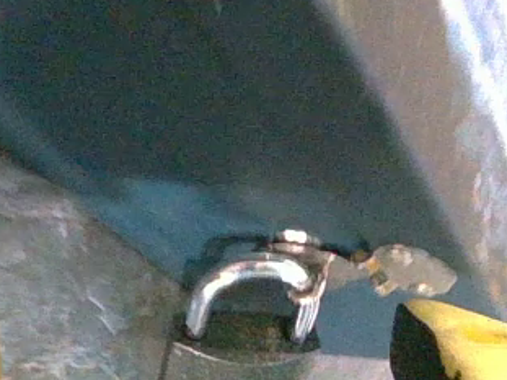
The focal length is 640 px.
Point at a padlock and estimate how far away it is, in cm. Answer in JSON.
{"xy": [235, 367], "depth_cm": 13.4}
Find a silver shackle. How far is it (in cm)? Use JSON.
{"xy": [271, 266], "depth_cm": 12.3}
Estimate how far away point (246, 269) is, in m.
0.124
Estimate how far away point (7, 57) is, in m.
0.093
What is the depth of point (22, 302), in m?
0.123
